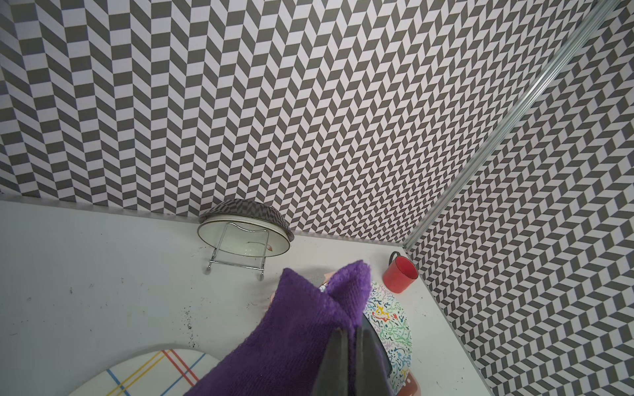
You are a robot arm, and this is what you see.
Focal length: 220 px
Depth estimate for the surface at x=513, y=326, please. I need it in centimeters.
65.1
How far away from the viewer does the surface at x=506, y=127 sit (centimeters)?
71.0
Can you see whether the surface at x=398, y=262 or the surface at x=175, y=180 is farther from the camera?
surface at x=398, y=262
